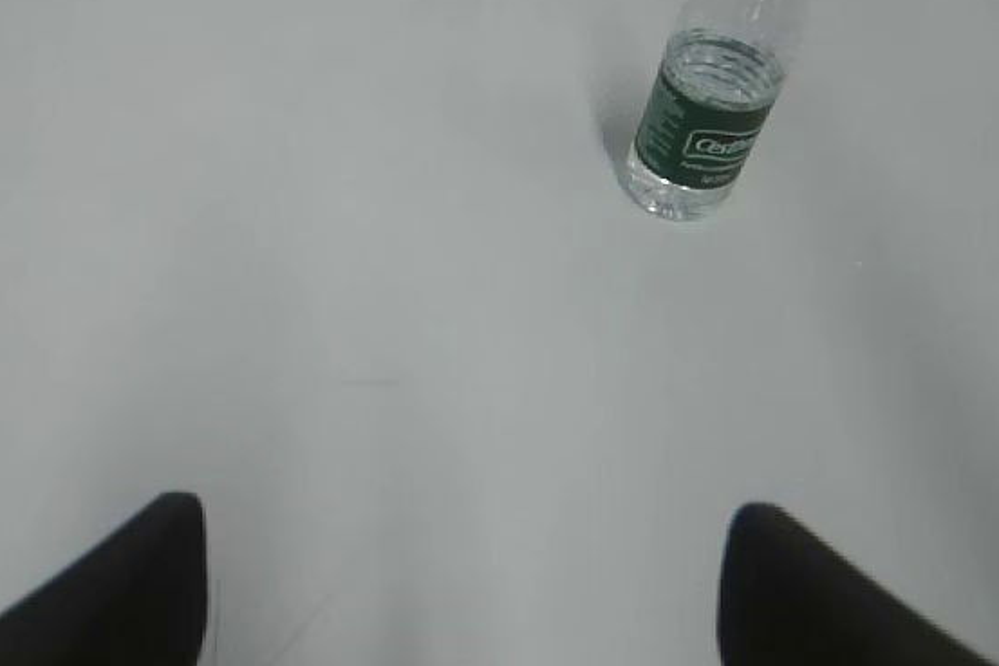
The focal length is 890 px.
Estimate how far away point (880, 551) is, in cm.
36.7
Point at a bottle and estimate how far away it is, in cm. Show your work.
Position in the image: (732, 46)
Endpoints: (674, 28), (785, 77)
Size in the image = sqrt((785 - 674)^2 + (77 - 28)^2) = 121 px
Real size: about 5.7 cm
Distance = focal length * real size / size in the image = 890 * 5.7 / 121 = 41.9 cm
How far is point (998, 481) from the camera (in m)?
0.395
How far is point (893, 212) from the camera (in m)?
0.503
